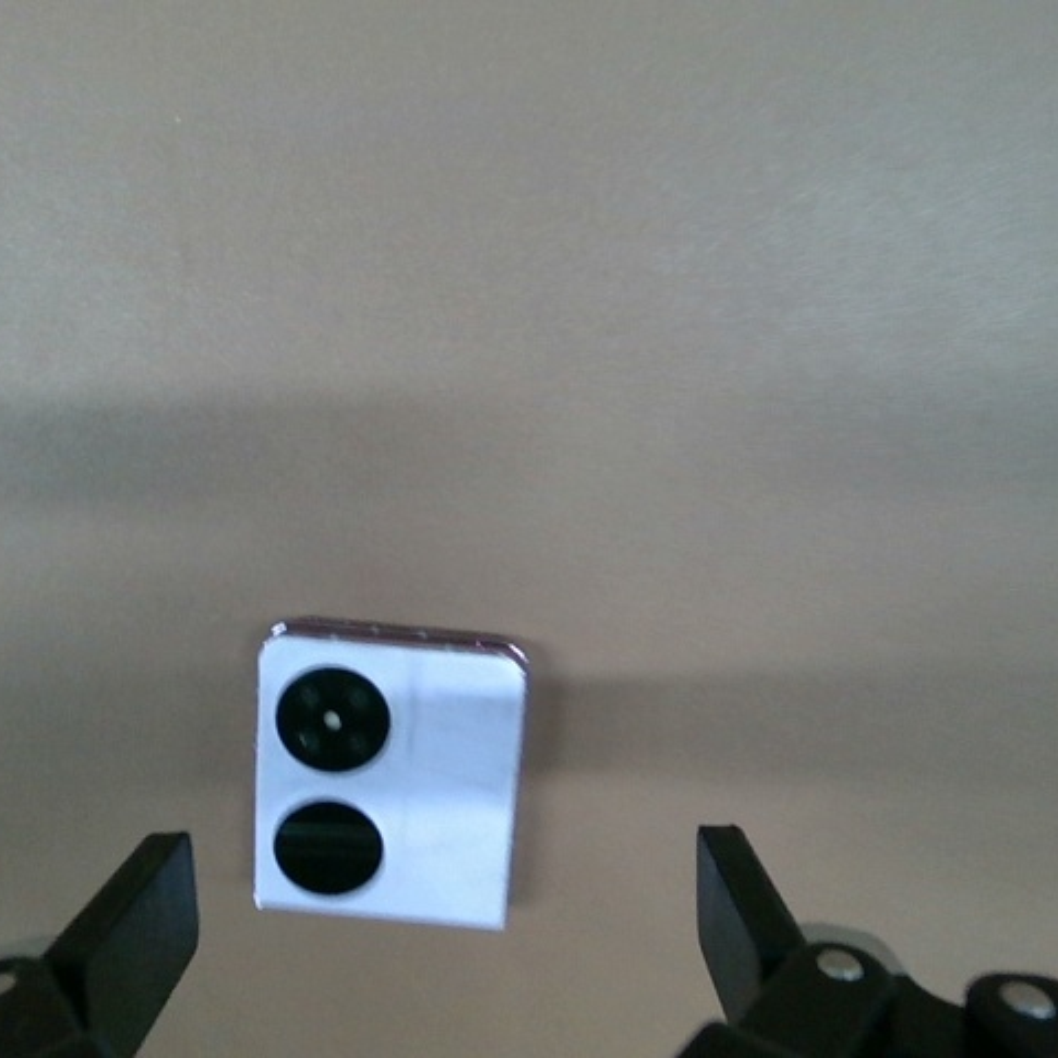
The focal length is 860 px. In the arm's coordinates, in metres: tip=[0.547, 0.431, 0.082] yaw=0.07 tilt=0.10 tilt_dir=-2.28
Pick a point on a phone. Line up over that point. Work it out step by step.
Phone: at (393, 772)
Going straight down, the gripper lands at: (477, 713)
Offset right in the image ≈ -0.023 m
Offset up in the image ≈ -0.016 m
Image right, in the arm's axes = (cos(yaw), sin(yaw)) = (cos(0.07), sin(0.07)) = (0.998, 0.070)
Image up, in the arm's axes = (-sin(yaw), cos(yaw)) = (-0.070, 0.998)
Move = offset right × image right + offset up × image up = -0.023 × (0.998, 0.070) + (-0.016) × (-0.070, 0.998) = (-0.022, -0.018) m
New position = tip + move = (0.547, 0.431) + (-0.022, -0.018) = (0.525, 0.413) m
Distance to move = √((-0.022)² + (-0.018)²) = 0.028 m
Lined up before moving (within 0.02 m)? 0.028 ≥ 0.02, so no
